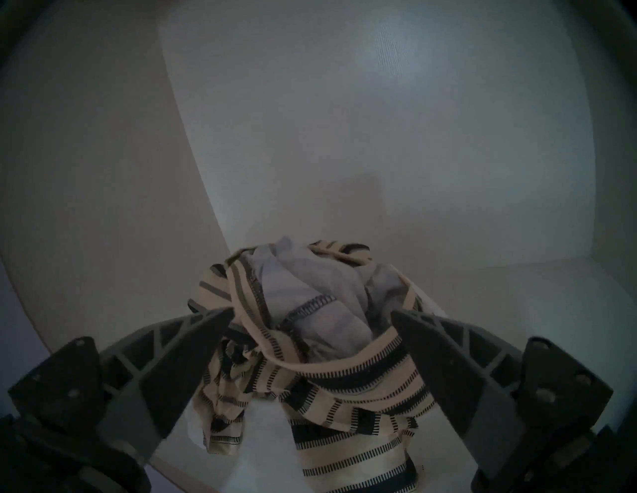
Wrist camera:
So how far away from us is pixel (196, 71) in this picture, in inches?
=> 21.9 in
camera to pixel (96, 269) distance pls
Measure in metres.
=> 0.405 m
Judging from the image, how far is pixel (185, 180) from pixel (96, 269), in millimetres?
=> 324 mm
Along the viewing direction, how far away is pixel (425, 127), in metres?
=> 0.458 m
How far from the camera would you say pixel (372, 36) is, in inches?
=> 16.4 in
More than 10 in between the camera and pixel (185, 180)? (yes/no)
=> Yes
